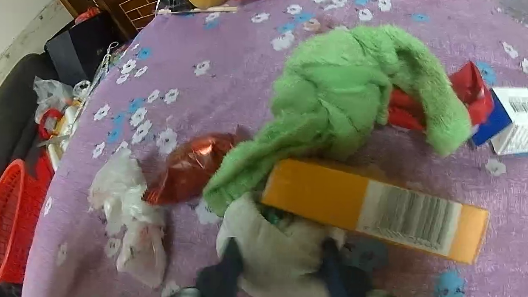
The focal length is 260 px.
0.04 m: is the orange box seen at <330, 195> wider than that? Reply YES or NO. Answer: NO
